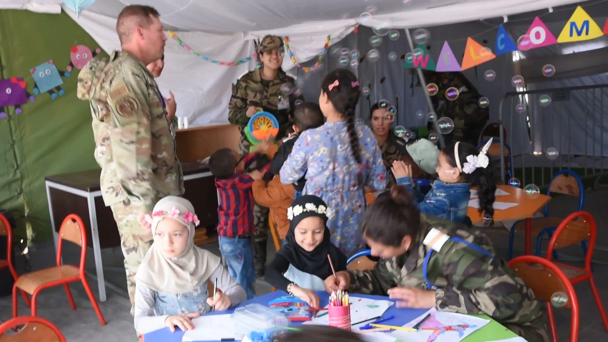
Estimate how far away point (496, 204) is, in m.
3.908
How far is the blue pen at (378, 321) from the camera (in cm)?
193.8
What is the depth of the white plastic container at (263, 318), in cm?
196.9
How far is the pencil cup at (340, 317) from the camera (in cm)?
176.9
